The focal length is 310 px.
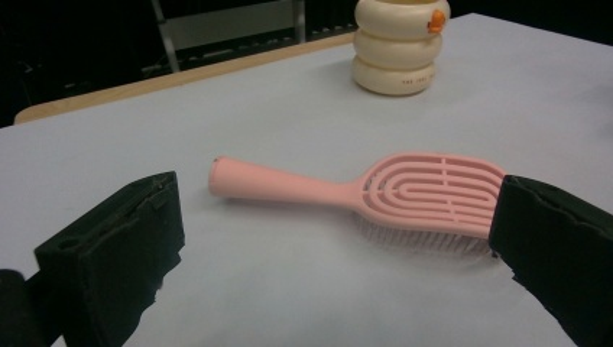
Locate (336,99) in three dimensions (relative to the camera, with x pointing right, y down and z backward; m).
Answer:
(0.035, -0.090, -0.377)

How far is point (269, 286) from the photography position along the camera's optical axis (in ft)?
0.640

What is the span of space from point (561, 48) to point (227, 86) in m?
0.510

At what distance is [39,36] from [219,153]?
5.230 feet

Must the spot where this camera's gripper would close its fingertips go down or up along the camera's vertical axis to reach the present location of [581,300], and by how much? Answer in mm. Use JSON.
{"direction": "down", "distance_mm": 20}

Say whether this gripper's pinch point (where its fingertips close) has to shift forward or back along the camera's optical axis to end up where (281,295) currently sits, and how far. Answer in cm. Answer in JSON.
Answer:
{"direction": "forward", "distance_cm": 7.7}

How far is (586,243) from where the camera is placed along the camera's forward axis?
0.066 m

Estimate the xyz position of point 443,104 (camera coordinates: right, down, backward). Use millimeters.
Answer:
(157, -80, -361)

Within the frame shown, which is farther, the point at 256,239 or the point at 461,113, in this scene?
the point at 461,113

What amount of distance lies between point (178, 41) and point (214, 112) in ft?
4.856

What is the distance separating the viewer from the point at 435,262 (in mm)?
205

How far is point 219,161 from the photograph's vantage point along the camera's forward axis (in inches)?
8.99

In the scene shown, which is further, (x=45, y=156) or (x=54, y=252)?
(x=45, y=156)

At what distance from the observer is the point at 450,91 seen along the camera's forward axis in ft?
1.264

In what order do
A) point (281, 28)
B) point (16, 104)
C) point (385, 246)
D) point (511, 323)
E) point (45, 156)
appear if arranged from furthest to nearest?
point (281, 28)
point (16, 104)
point (45, 156)
point (385, 246)
point (511, 323)

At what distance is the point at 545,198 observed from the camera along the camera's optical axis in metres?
0.076

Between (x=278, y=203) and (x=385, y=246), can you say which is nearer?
(x=385, y=246)

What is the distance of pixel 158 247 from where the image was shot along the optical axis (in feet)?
0.250

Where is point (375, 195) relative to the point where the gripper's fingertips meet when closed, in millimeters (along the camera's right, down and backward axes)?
(37, 7, -101)

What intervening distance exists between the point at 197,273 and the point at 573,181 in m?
0.304

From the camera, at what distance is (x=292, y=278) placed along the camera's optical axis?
19.9 cm

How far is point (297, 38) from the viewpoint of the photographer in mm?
1870

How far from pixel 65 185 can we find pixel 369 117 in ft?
0.968

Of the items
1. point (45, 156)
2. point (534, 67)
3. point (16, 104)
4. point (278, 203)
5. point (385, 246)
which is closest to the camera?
point (385, 246)

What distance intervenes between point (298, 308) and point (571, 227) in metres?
0.148

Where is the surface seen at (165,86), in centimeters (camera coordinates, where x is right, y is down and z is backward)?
(-20.6, -12.9, -45.7)

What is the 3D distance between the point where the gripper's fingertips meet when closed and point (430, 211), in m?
0.102
